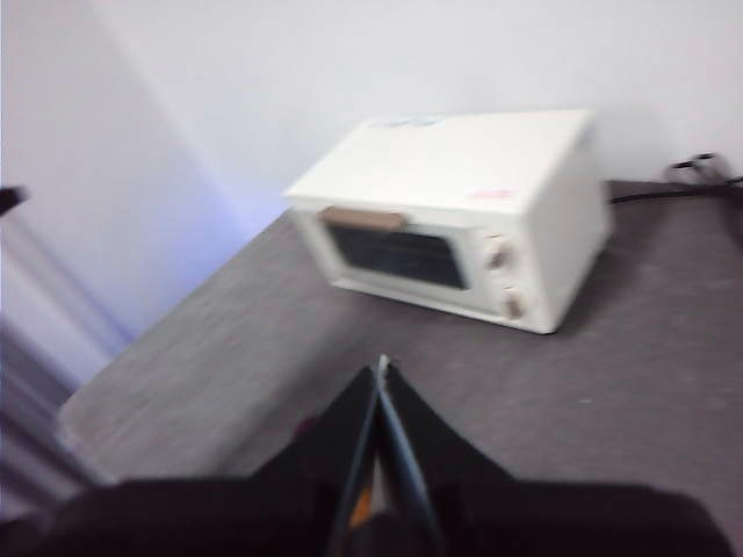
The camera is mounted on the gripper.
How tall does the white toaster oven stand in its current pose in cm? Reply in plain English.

As it sits, the white toaster oven is 20.5 cm tall.

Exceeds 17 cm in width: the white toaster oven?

Yep

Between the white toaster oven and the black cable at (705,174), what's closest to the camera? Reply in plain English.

Weighing the white toaster oven against the black cable at (705,174) for camera distance, the nearer is the white toaster oven.

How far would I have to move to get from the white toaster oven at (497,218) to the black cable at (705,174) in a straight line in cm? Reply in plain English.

The white toaster oven at (497,218) and the black cable at (705,174) are 38.8 cm apart.

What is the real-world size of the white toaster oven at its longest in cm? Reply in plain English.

At full length, the white toaster oven measures close to 42.7 cm.

